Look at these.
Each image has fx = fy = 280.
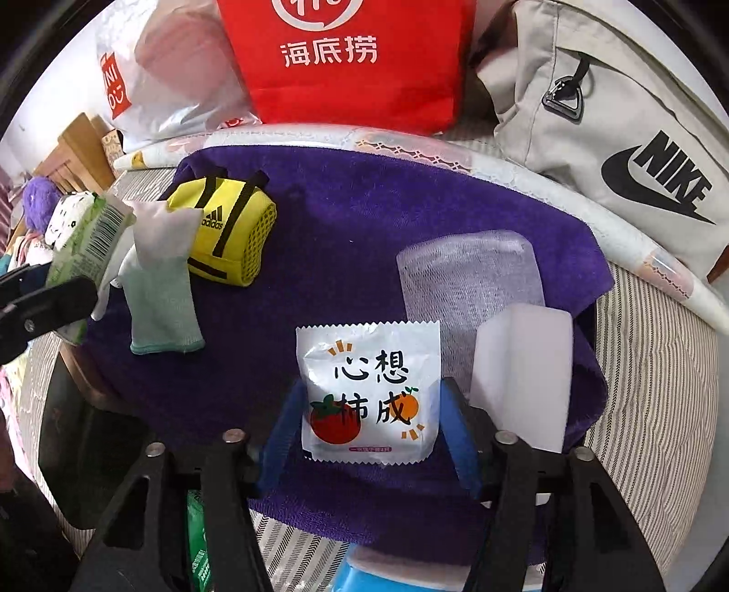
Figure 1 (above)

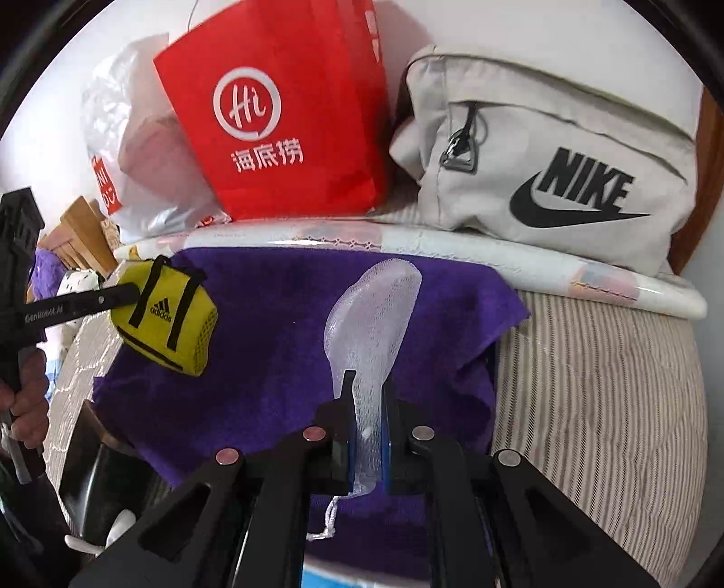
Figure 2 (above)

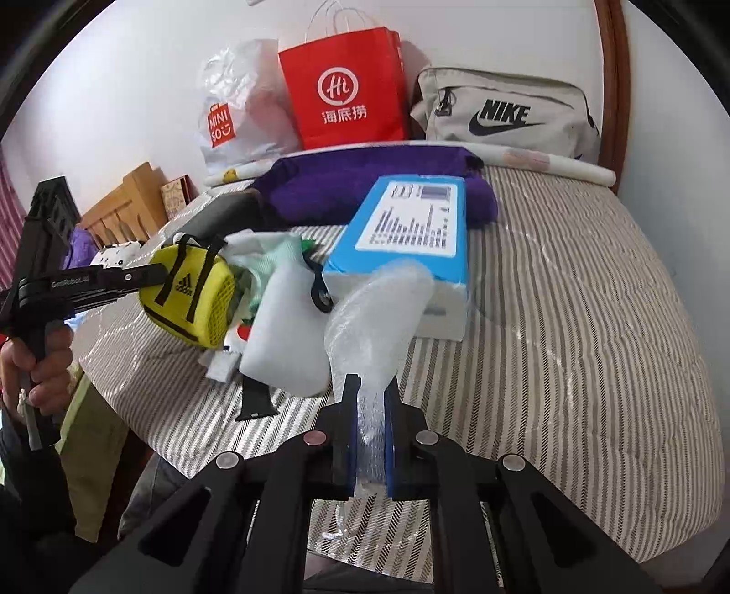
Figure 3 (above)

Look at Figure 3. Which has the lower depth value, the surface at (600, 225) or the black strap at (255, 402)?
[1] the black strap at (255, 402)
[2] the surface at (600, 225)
[1] the black strap at (255, 402)
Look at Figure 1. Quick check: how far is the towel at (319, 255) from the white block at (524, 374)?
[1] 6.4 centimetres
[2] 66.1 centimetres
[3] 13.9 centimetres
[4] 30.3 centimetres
[3] 13.9 centimetres
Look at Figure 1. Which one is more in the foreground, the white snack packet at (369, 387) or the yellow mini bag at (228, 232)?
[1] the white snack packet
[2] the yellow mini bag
[1] the white snack packet
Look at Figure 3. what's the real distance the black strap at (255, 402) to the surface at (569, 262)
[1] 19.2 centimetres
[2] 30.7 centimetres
[2] 30.7 centimetres
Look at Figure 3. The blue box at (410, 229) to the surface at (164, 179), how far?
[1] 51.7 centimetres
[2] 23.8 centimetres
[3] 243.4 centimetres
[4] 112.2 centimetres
[4] 112.2 centimetres
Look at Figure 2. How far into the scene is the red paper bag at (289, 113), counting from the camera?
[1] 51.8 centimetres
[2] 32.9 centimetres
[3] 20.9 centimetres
[3] 20.9 centimetres
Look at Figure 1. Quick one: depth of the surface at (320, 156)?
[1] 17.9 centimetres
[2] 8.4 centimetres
[1] 17.9 centimetres
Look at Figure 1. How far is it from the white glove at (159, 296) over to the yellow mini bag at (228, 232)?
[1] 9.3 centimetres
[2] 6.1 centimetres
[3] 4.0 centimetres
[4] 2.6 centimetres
[2] 6.1 centimetres
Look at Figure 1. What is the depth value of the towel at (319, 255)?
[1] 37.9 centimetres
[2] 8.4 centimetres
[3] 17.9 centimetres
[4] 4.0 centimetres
[3] 17.9 centimetres
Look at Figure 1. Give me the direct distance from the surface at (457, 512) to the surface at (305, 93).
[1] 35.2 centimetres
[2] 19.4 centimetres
[1] 35.2 centimetres
